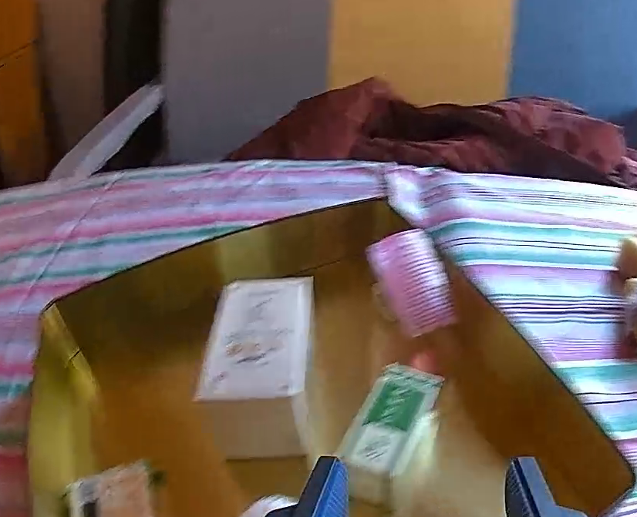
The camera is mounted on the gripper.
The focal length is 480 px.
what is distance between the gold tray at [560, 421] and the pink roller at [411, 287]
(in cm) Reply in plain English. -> Straight-line distance, the gold tray at [560, 421] to the pink roller at [411, 287]: 11.7 cm.
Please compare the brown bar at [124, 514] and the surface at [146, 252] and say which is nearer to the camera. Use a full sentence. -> Of the brown bar at [124, 514] and the surface at [146, 252], the shallower in depth is the brown bar at [124, 514].
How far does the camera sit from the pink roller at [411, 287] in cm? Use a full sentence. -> From the viewpoint of this photo, the pink roller at [411, 287] is 27.9 cm away.
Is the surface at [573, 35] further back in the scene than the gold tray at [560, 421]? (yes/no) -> Yes.
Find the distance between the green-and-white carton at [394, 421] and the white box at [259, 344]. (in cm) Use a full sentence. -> The direct distance between the green-and-white carton at [394, 421] and the white box at [259, 344] works out to 8.1 cm.
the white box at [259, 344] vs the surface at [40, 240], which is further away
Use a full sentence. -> Measured from the camera, the farther of the white box at [259, 344] and the surface at [40, 240] is the surface at [40, 240].
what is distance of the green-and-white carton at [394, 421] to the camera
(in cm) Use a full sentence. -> The distance from the camera to the green-and-white carton at [394, 421] comes out to 21.9 cm.
